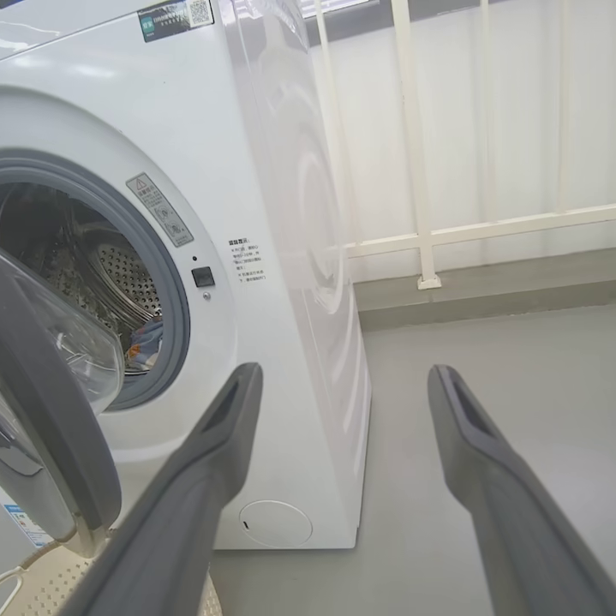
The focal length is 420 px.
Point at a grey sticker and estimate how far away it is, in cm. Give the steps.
Position in the image: (158, 211)
Edge pixels: (134, 176), (187, 243)
Size in the image = √((187 - 134)² + (243 - 176)²) = 85 px
Real size ≈ 8.3 cm
Distance from the camera = focal length · real size / size in the image = 420 · 8.3 / 85 = 41.0 cm
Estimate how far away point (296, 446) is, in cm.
51.9
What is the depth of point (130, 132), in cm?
38.8
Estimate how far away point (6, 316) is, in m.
0.24
